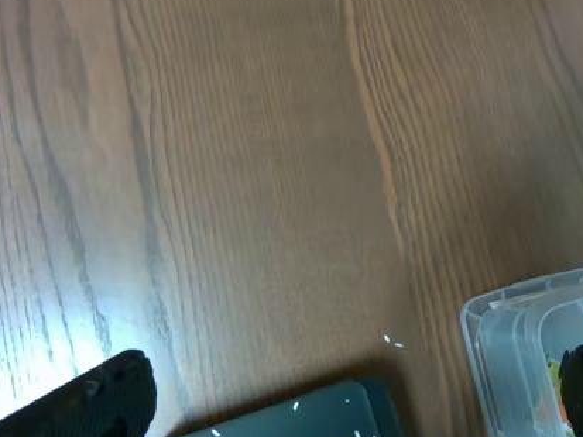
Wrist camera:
How far is the surface at [274, 372] from where the picture was taken (mm)? No need to be exact.
362 mm, roughly.
What's the depth of the surface at [294, 279] in this frame (mm)? No need to be exact.
It's about 375 mm away.
What's the depth of the surface at [415, 223] in this frame (mm)? No need to be exact.
It's roughly 388 mm from the lens.
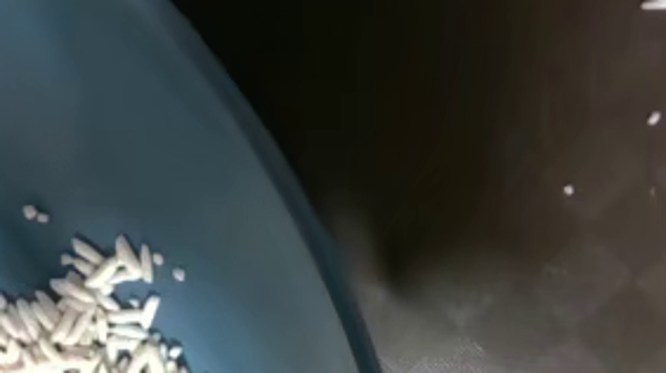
How far is the surface at [79, 20] from where the picture was taken (mm)? No need to be exact.
108 mm, roughly.
What's the depth of the surface at [395, 145] in this frame (mm)? No need to be exact.
It's about 120 mm away.
What's the depth of the surface at [610, 291] in this frame (mm)? No need to be exact.
It's roughly 127 mm from the lens.
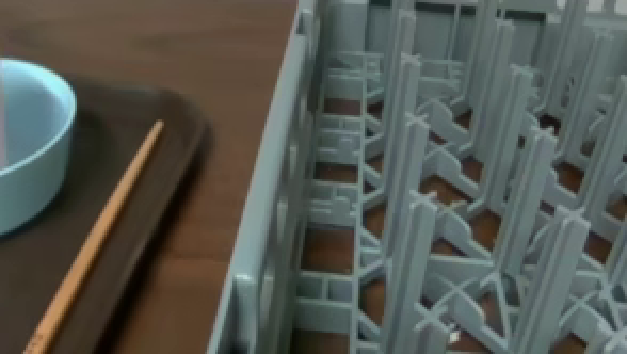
How far is the surface at [88, 105] from where the picture was taken (mm)? No need to be exact.
436 mm, roughly.
What's the depth of the surface at [370, 248] in this frame (mm)? No need to be exact.
It's about 334 mm away.
What's the depth of the surface at [143, 131] in this frame (mm)? No need to be exact.
It's roughly 417 mm from the lens.
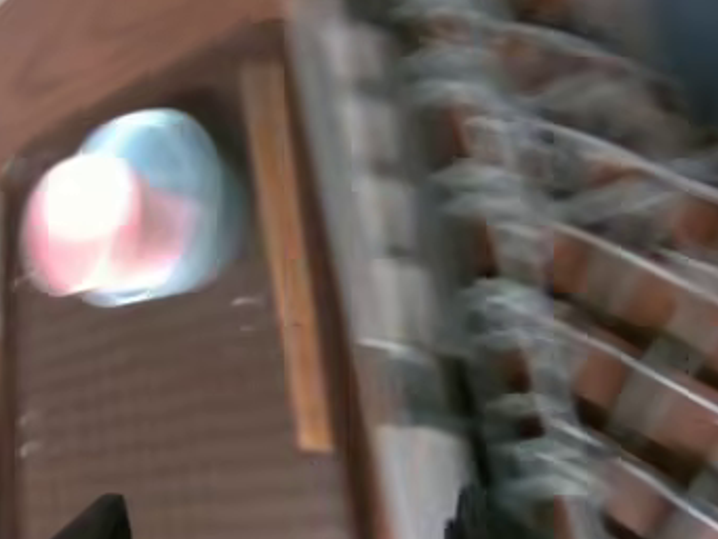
How far is the surface at [11, 472] from where the picture was taken (mm)? No need to be exact.
489 mm, roughly.
What's the depth of the surface at [708, 352] in this frame (mm)? No need to be exact.
It's about 290 mm away.
What's the depth of the surface at [211, 76] in this frame (mm)? No need to be exact.
It's roughly 454 mm from the lens.
